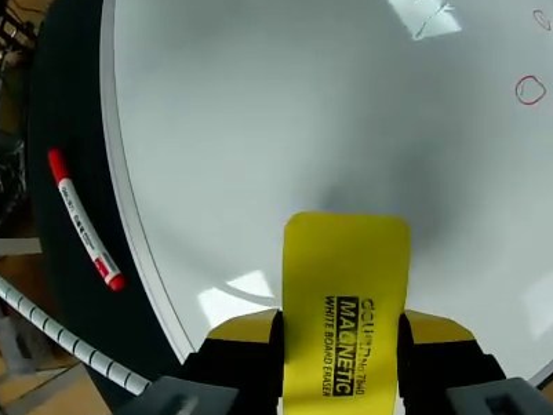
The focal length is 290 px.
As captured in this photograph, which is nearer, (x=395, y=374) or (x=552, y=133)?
(x=395, y=374)

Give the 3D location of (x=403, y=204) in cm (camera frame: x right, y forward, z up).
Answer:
(8.3, 17.8, 0.1)

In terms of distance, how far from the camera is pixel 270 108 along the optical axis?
0.192 m

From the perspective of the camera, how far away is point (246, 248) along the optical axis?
0.622 feet

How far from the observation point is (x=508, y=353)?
0.161 metres

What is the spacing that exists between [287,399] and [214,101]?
0.186 m

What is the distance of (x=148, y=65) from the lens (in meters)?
0.207

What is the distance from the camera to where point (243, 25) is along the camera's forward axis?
0.652ft

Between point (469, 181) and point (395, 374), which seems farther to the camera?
point (469, 181)

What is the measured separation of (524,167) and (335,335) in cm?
20.3

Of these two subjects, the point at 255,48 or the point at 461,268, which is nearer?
the point at 461,268

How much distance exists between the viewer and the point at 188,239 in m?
0.195

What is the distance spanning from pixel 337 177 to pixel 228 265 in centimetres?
9.3

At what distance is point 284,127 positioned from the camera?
0.623 feet

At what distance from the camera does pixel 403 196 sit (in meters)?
0.178

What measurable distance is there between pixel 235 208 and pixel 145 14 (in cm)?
20.9

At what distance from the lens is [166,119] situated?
202 millimetres

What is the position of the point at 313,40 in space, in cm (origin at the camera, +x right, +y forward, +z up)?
(2.3, 19.1, 12.4)

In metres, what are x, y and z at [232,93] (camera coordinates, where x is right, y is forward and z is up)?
(-0.034, 0.196, 0.080)

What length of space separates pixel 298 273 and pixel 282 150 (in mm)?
107

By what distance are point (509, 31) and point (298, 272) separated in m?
0.289
